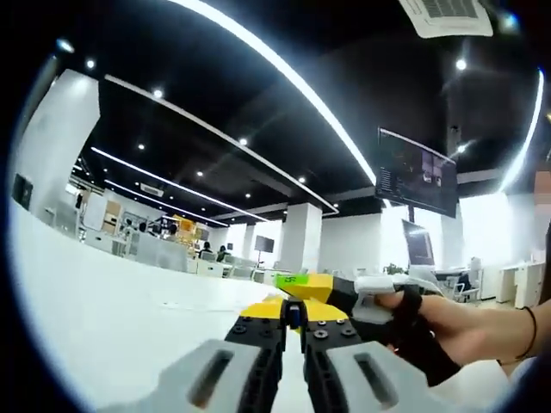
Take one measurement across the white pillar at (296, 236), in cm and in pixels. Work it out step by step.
True size ≈ 92.7 cm
Edges: (284, 235), (319, 239)
Size in the image = √((319 - 284)² + (239 - 235)²) = 35 px
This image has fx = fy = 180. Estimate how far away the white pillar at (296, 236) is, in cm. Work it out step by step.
Depth = focal length · true size / size in the image = 180 · 92.7 / 35 = 476.7 cm
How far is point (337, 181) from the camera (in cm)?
394.9
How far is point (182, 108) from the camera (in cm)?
197.9
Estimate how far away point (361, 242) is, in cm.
493.3
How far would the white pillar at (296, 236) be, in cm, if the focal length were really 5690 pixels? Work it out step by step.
Depth = focal length · true size / size in the image = 5690 · 92.7 / 35 = 15070.4 cm
